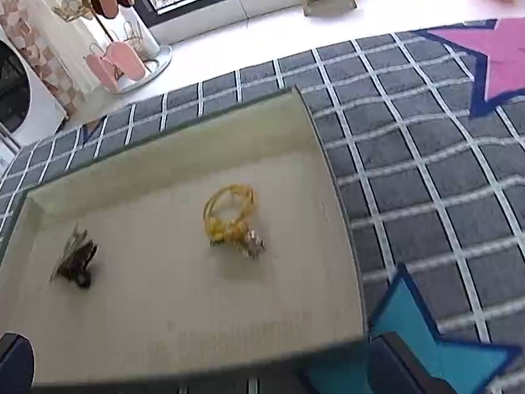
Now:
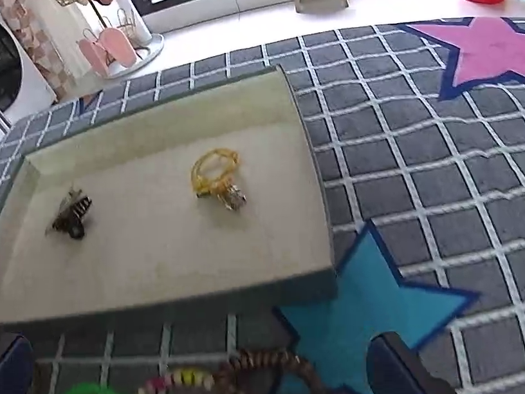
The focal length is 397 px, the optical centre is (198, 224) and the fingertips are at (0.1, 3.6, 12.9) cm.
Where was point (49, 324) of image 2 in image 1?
[56, 388]
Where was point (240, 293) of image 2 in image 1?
[262, 354]
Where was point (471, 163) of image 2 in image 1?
[510, 193]
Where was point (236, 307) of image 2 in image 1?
[257, 370]
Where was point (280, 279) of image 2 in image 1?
[304, 339]
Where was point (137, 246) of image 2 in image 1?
[148, 298]
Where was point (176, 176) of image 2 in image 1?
[188, 215]
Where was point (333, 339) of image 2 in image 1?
out of view
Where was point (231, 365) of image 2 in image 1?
out of view
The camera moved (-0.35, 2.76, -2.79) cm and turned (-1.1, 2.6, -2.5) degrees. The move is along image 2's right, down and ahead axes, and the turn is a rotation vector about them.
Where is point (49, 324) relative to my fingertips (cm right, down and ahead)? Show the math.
Same point in image 1: (56, 388)
Lens distortion: too large to triangulate
Depth: about 25.0 cm
Right of the camera: about -10.1 cm
Down from the camera: about 6.8 cm
Offset = (right, down, depth) - fingertips = (-10.1, 6.8, 25.0) - (0.1, 3.6, 12.9) = (-10.2, 3.2, 12.1) cm
Between the fingers? no
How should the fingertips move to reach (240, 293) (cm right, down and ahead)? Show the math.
Same point in image 1: (262, 354)
Lens distortion: too large to triangulate
Depth: about 21.0 cm
Right of the camera = (x - centre x) * depth / focal length = (240 - 198) * 21.0 / 397 = 2.2 cm
Down from the camera = (y - centre y) * depth / focal length = (293 - 224) * 21.0 / 397 = 3.6 cm
Offset = (right, down, depth) - fingertips = (2.2, 3.6, 21.0) - (0.1, 3.6, 12.9) = (2.1, 0.0, 8.1) cm
Between the fingers? no
